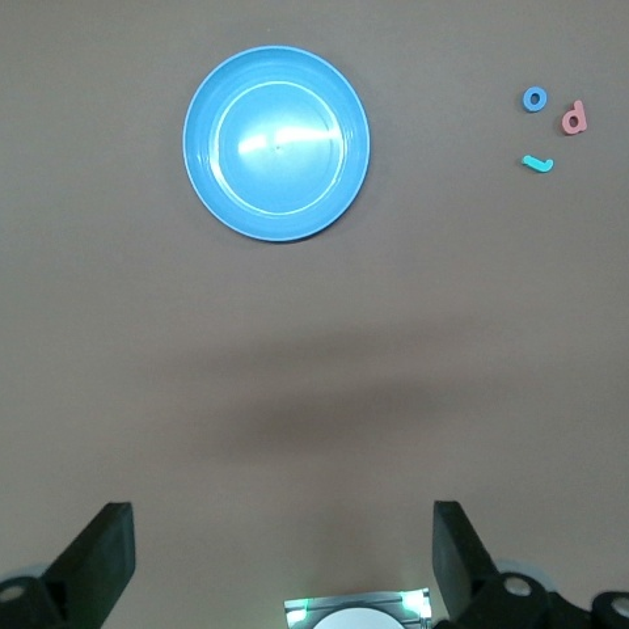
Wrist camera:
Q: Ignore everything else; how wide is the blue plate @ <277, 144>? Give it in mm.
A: 196 mm
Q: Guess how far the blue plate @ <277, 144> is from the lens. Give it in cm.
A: 55.3 cm
